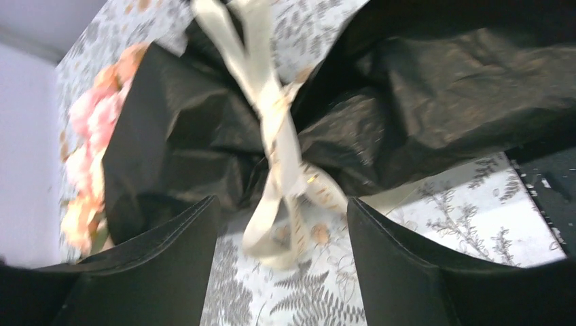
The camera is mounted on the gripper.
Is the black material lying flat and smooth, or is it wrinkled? It is wrinkled, with creases and folds across it.
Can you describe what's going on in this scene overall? A looped, pale cream ribbon lies over crumpled black material on a white surface with a purple floral pattern. Some pink and peach items that look like artificial flowers sit at the left, and two dark gripper fingers reach in from the bottom.
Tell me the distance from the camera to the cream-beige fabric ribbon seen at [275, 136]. 229 millimetres
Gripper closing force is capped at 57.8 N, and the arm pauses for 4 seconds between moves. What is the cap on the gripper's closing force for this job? The gripper's closing force is capped at 57.8 N.
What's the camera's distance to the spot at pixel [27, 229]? 555 millimetres
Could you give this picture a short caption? Pale ribbon over crumpled black material
